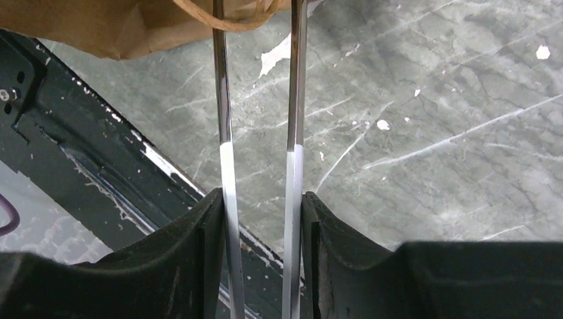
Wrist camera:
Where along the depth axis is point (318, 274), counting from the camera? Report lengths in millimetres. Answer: 84 mm.
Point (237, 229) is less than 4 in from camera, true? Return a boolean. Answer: False
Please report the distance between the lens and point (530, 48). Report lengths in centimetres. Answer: 18.5 cm.
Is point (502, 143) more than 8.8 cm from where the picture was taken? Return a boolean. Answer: True
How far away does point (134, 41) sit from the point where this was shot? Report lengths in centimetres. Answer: 22.7 cm.
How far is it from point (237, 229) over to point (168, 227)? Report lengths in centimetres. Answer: 3.8 cm.
